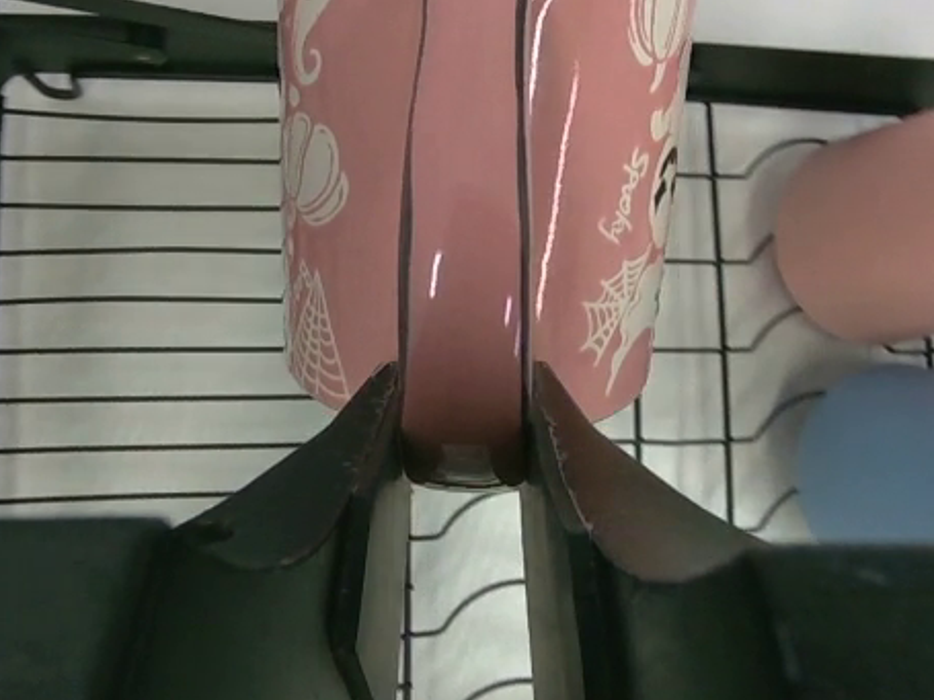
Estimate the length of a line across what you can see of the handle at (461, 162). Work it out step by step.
Real size ≈ 2.0 cm
Edges: (408, 161), (527, 164)
Apparent size = √((527 - 408)² + (164 - 161)²) = 119 px
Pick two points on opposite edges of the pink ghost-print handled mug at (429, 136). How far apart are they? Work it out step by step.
Real size ≈ 8.2 cm
Edges: (282, 136), (674, 136)
Apparent size = 674 - 282 = 392 px
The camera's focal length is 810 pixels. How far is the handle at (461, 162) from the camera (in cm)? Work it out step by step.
Distance = focal length · real size / apparent size = 810 · 2.0 / 119 = 13.6 cm
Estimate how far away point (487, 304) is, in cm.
13.1
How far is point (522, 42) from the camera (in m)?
0.14
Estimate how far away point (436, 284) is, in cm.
13.1
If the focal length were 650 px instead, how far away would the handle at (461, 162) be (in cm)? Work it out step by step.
Distance = focal length · real size / apparent size = 650 · 2.0 / 119 = 10.9 cm
